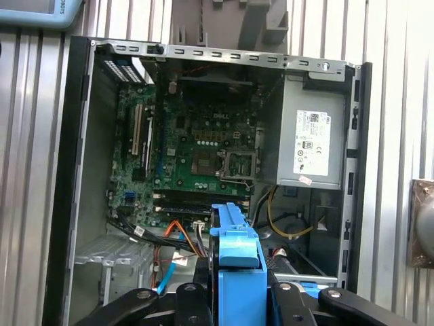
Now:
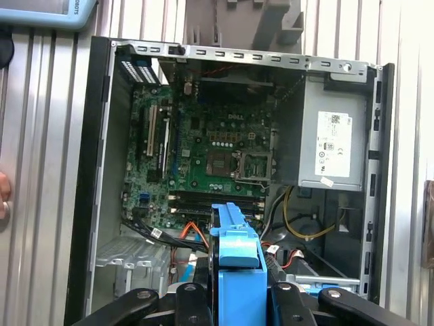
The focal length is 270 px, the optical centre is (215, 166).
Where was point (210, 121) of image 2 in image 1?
[195, 121]
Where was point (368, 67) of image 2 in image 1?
[346, 66]
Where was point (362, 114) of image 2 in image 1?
[341, 113]
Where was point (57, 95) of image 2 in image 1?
[44, 94]
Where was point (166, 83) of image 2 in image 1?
[151, 82]
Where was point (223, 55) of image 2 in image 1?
[201, 54]
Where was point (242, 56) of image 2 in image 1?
[220, 55]
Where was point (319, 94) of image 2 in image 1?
[298, 93]
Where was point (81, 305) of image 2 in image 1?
[60, 302]
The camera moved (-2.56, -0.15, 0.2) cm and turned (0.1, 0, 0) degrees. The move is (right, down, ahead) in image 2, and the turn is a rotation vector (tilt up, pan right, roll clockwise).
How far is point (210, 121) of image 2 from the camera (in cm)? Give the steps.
Same point in image 1: (195, 121)
Lens distortion: small
With the camera's turn undone = (195, 121) rotated by (-0.1, 0, 0) degrees = (195, 121)
Disparity in x = 195 − 210 = -15 px
Pixels from centre = 195 − 215 = -20 px
Depth = (focal length × move right − pixels from centre × move ahead) ÷ disparity = (270 × (-2.56) − (-20) × 0.2) ÷ (-15) = (-691.2 − (-4)) ÷ (-15) = -687.2 ÷ (-15) = 45.8 cm
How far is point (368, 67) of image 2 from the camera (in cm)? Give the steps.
Same point in image 1: (346, 66)
Lens distortion: small
With the camera's turn undone = (346, 66) rotated by (-0.1, 0, 0) degrees = (346, 67)
Disparity in x = 346 − 368 = -22 px
Pixels from centre = 346 − 215 = 131 px
Depth = (focal length × move right − pixels from centre × move ahead) ÷ disparity = (270 × (-2.56) − 131 × 0.2) ÷ (-22) = (-691.2 − 26.2) ÷ (-22) = -717.4 ÷ (-22) = 32.6 cm
